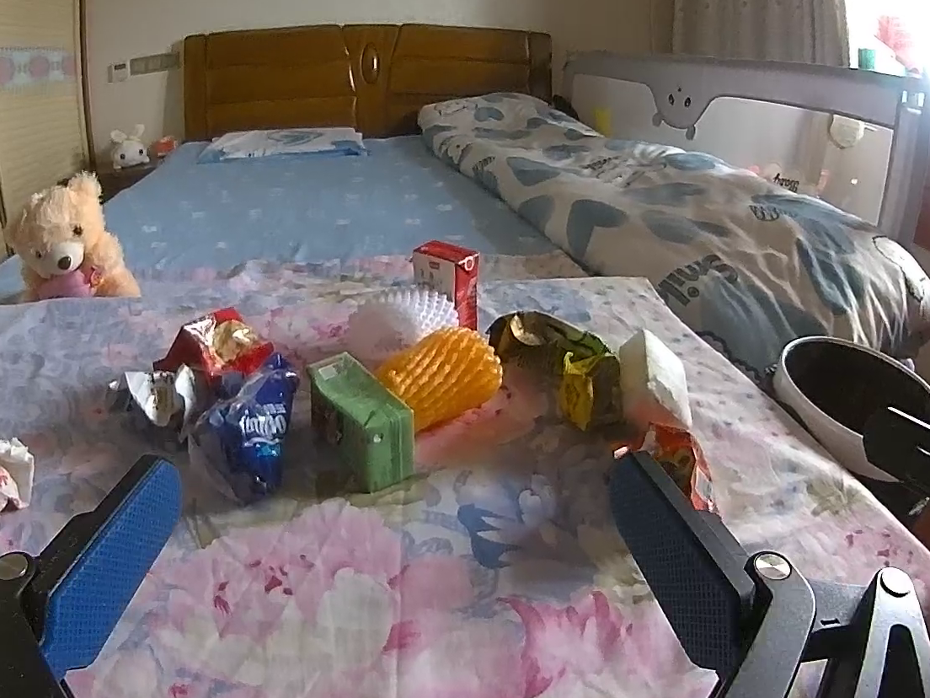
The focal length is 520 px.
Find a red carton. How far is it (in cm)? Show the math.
Position in the image: (448, 278)
Edge pixels: (418, 284), (478, 285)
Apparent size = sqrt((478 - 418)^2 + (285 - 284)^2) = 60 px
Physical size: about 5.0 cm
Depth = focal length * physical size / apparent size = 520 * 5.0 / 60 = 43.3 cm
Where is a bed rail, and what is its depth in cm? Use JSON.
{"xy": [753, 126], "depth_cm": 107.9}
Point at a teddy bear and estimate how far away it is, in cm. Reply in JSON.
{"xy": [66, 243], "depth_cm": 54.7}
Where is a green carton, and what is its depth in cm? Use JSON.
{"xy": [363, 421], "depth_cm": 28.0}
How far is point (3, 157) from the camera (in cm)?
158.8
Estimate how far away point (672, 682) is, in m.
0.159
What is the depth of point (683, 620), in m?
0.066
